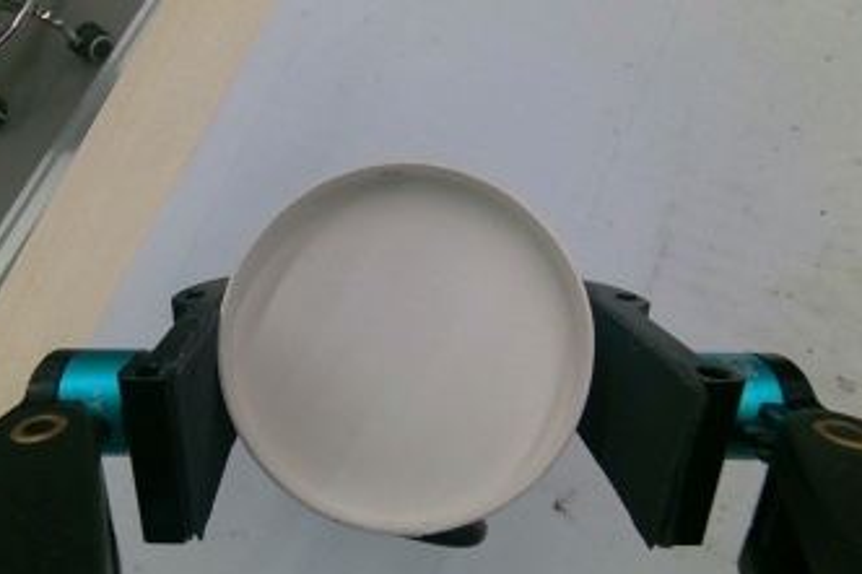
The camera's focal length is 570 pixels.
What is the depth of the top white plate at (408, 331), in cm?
8.9
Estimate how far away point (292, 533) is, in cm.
27.0
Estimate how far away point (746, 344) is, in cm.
26.7
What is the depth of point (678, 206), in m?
0.279
